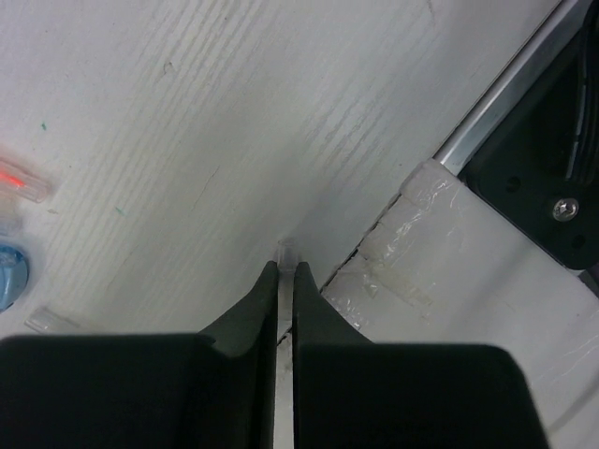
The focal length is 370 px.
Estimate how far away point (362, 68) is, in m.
0.129
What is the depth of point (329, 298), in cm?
15.4
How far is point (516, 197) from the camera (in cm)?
14.1
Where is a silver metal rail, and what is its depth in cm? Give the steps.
Pixel: (510, 89)
Edge pixels: (504, 72), (527, 91)
Apparent span = √((527 − 504)² + (91 − 72)²) = 30 px
True span ≈ 1.1 cm
Distance = focal length × true span / apparent span = 370 × 1.1 / 30 = 13.6 cm
